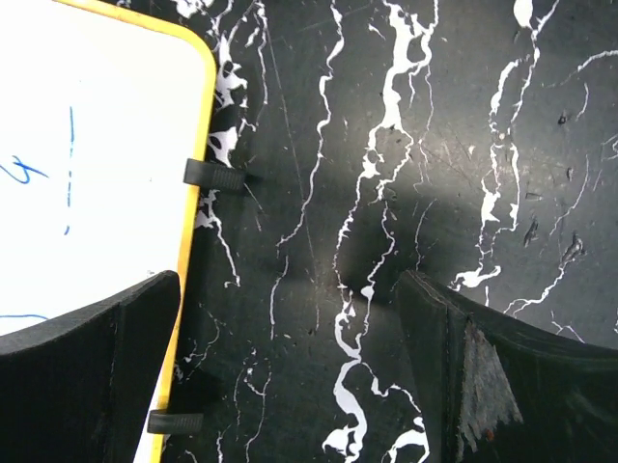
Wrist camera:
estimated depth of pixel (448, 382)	10.2cm.
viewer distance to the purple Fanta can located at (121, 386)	Not in this picture.
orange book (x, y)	Orange book not visible.
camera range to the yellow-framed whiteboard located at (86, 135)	18.6cm.
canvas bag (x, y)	Not visible.
